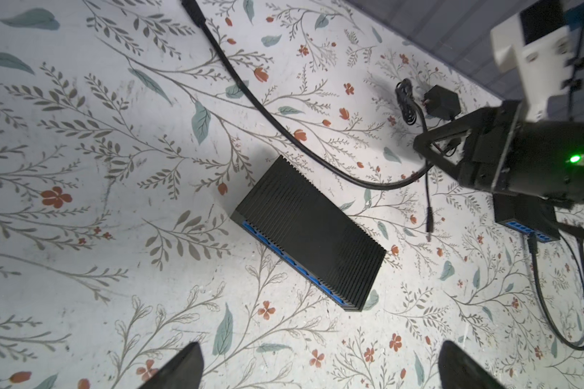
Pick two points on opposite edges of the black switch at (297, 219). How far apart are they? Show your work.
Real size ≈ 13.9 cm
Edges: (254, 185), (374, 281)
Apparent size = √((374 − 254)² + (281 − 185)²) = 154 px
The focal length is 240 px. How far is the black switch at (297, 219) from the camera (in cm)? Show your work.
Depth = focal length × real size / apparent size = 240 × 13.9 / 154 = 21.7 cm
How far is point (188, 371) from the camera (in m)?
0.085
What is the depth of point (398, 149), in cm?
33.6
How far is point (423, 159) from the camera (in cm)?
35.6
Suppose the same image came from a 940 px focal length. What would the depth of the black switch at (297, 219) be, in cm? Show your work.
Depth = focal length × real size / apparent size = 940 × 13.9 / 154 = 84.8 cm
